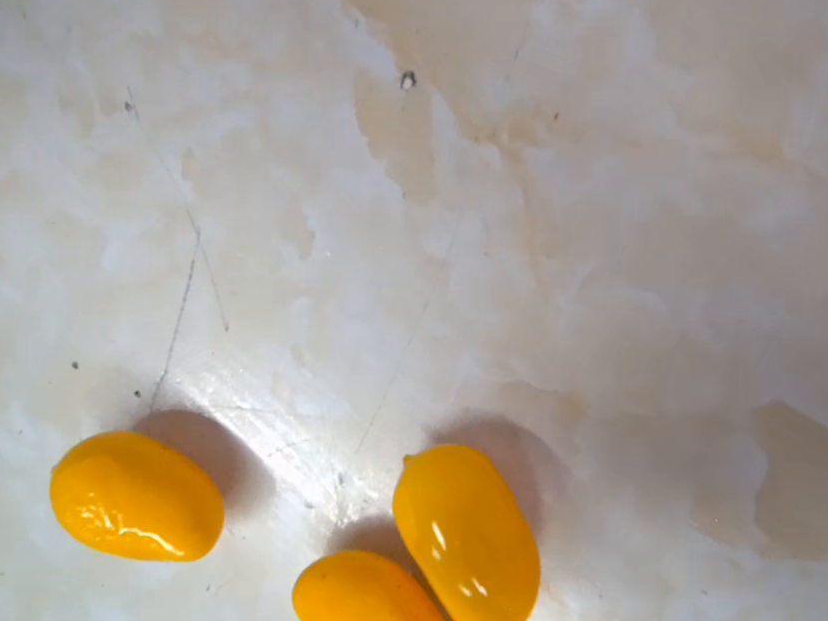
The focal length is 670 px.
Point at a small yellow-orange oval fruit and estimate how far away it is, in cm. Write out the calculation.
Pixel: (133, 499)
Edge pixels: (51, 479), (223, 514)
Size in the image = √((223 - 51)² + (514 - 479)²) = 176 px
True size ≈ 3.6 cm
Distance from the camera = focal length × true size / size in the image = 670 × 3.6 / 176 = 13.7 cm
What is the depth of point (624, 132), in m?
0.136
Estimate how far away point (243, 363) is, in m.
0.158
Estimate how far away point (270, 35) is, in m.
0.147
